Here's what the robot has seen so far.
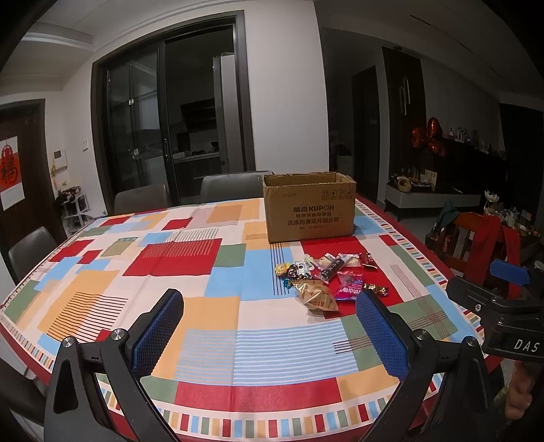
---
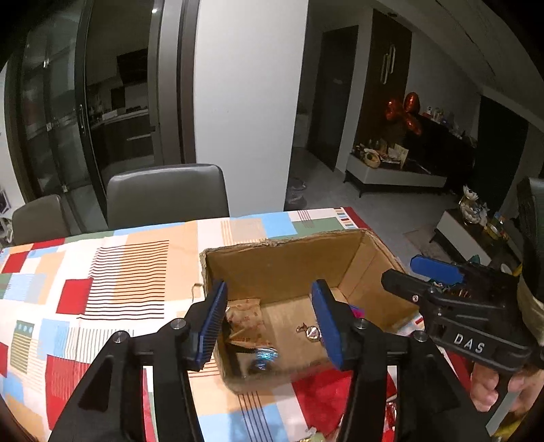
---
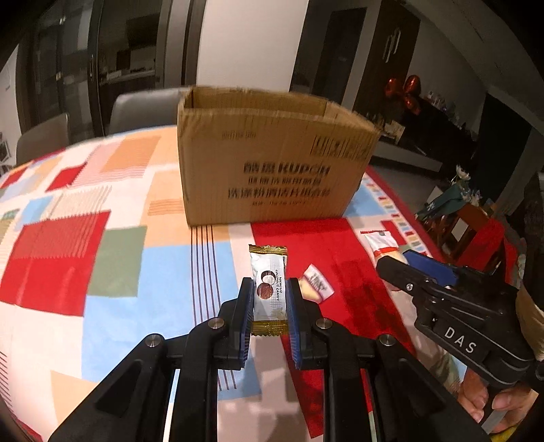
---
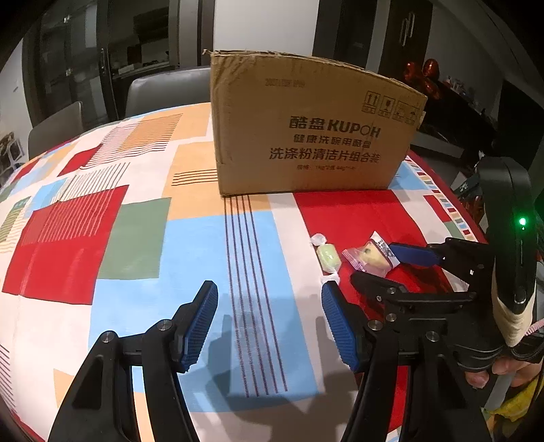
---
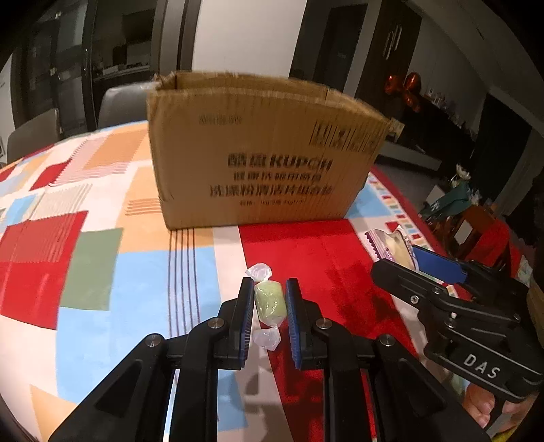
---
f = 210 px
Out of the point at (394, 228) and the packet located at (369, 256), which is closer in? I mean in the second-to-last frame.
packet located at (369, 256)

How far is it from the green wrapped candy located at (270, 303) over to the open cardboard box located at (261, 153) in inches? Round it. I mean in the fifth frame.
5

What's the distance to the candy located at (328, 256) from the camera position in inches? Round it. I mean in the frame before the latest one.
7

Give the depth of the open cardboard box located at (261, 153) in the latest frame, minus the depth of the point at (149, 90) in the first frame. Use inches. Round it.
-45

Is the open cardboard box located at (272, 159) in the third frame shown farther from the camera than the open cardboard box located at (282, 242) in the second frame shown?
no

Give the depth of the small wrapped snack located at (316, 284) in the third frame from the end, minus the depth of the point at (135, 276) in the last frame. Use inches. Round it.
2

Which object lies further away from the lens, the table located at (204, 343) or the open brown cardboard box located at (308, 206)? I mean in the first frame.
open brown cardboard box

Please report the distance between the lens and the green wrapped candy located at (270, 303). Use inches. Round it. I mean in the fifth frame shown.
4

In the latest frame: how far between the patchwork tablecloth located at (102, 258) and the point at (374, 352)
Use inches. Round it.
10

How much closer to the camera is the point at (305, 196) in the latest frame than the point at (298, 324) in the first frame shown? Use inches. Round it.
3

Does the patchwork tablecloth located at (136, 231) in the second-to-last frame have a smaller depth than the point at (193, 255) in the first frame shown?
yes

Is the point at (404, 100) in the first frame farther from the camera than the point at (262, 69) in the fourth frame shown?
yes

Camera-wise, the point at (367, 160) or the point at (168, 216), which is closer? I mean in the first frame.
point at (168, 216)

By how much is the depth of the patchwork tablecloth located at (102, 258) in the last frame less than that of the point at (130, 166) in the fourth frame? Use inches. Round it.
4

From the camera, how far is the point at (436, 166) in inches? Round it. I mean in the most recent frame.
97

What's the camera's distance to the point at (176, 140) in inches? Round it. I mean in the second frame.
44

